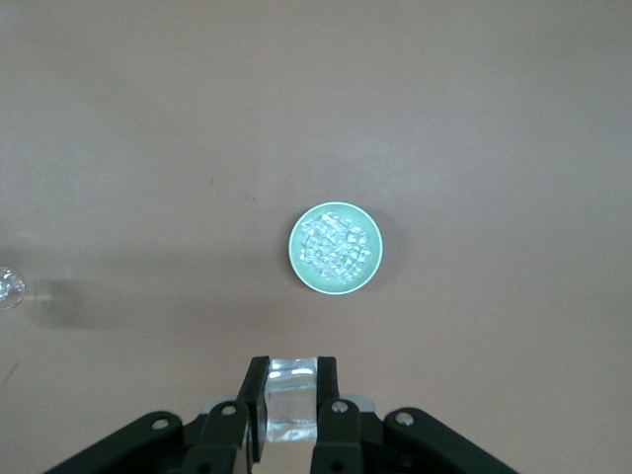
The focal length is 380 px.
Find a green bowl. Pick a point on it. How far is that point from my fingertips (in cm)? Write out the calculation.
Where the fingertips would meet: at (293, 377), depth ~ 16.4 cm
Green bowl: at (334, 237), depth ~ 58.1 cm
Ahead = object depth - fingertip depth = 58.1 - 16.4 = 41.7 cm
Right of the fingertips ~ 3.5 cm
Down from the fingertips ~ -6.1 cm
Total distance = sqrt(ahead**2 + right**2 + down**2) = sqrt(41.7**2 + 3.5**2 + (-6.1)**2) = 42.3 cm
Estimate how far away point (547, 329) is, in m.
0.616
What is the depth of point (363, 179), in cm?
59.4
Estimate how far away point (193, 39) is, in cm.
57.3
